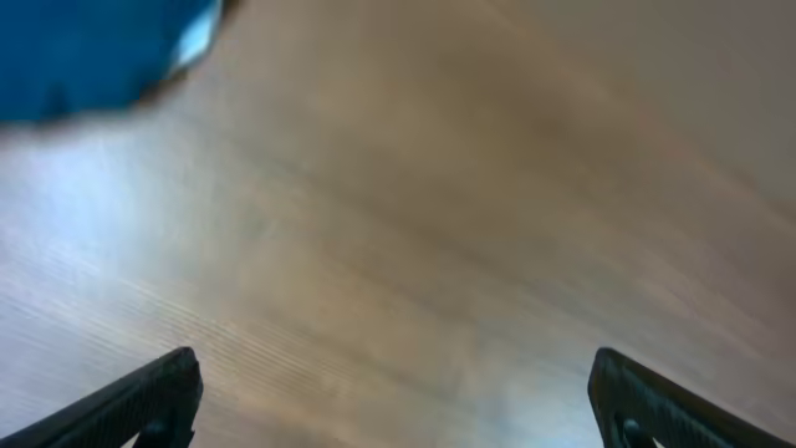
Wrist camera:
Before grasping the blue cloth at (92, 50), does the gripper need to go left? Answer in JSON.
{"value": true}
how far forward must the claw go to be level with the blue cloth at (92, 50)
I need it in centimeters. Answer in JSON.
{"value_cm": 15.9}
